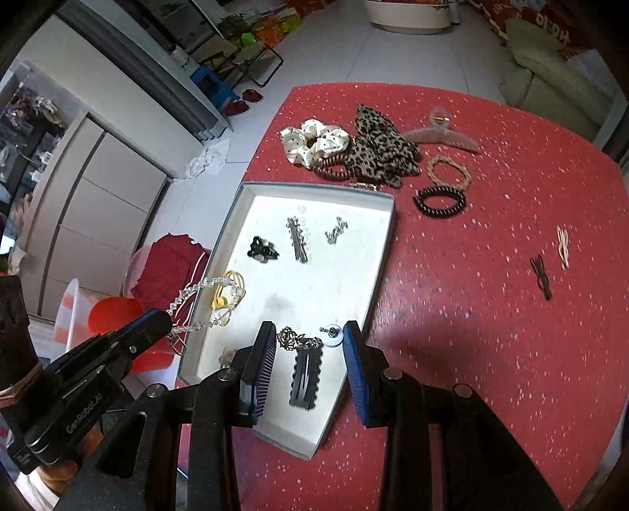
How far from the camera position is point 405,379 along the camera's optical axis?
7.5 cm

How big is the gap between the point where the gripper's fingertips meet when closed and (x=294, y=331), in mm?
134

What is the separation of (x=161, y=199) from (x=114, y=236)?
43.2 centimetres

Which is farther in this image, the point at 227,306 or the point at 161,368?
the point at 161,368

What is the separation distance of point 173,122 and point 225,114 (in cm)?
42.9

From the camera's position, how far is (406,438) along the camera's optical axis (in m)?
0.049

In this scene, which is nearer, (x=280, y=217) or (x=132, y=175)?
(x=280, y=217)

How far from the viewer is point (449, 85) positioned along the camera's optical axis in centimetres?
90.0

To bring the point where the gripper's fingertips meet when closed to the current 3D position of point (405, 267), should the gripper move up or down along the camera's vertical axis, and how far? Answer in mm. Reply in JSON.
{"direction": "up", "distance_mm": 38}

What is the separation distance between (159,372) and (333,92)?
140.8cm

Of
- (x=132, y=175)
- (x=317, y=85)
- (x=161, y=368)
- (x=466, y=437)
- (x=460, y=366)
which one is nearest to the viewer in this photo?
(x=466, y=437)

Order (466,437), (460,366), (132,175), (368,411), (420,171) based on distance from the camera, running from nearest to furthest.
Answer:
1. (466,437)
2. (368,411)
3. (460,366)
4. (420,171)
5. (132,175)

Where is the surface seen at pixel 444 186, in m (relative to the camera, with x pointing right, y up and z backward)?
(0.161, 0.096, -0.241)

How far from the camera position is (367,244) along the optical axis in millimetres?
264

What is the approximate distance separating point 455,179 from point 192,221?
50.61 inches

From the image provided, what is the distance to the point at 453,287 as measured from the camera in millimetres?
223

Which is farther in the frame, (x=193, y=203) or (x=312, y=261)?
(x=193, y=203)

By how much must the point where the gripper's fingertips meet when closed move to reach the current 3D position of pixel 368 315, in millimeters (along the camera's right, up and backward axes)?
(58, -10, -99)

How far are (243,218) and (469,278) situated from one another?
302 millimetres

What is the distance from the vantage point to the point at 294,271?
0.286 m

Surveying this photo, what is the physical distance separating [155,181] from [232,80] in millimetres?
1204

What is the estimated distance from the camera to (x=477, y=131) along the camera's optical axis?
25.2 centimetres

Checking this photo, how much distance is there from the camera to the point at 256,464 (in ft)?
0.776

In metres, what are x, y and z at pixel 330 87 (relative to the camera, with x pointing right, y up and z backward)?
(0.043, 0.347, -0.369)

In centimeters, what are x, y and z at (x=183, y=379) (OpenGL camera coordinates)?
(-16.9, -15.2, -27.3)

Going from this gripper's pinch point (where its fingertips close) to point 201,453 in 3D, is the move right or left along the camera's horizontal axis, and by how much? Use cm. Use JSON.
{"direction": "left", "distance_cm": 2.9}

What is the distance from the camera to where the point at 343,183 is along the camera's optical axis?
0.987 feet
